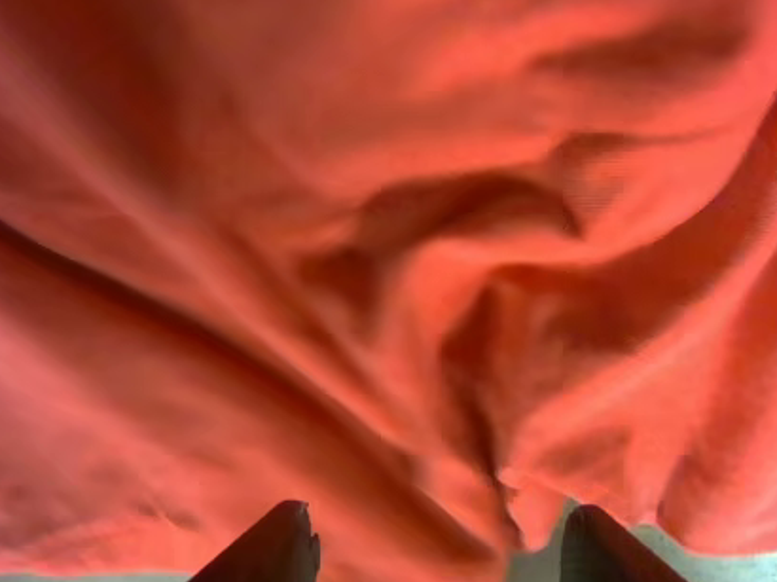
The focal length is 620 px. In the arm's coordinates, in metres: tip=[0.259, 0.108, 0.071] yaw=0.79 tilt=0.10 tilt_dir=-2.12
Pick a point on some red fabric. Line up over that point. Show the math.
Red fabric: at (427, 251)
Spot straight below the gripper: (467, 309)
Error right in the image ≈ -0.011 m
Error up in the image ≈ 0.018 m
Image right, in the arm's axes = (cos(yaw), sin(yaw)) = (cos(0.79), sin(0.79)) = (0.704, 0.710)
Image up, in the arm's axes = (-sin(yaw), cos(yaw)) = (-0.710, 0.704)
Move = error right × image right + error up × image up = -0.011 × (0.704, 0.710) + 0.018 × (-0.710, 0.704) = (-0.021, 0.005) m
Goal = tip + move = (0.259, 0.108) + (-0.021, 0.005) = (0.238, 0.113) m
Distance to move = √((-0.021)² + 0.005²) = 0.022 m
Lined up already (within 0.02 m)? 0.022 ≥ 0.02, so no
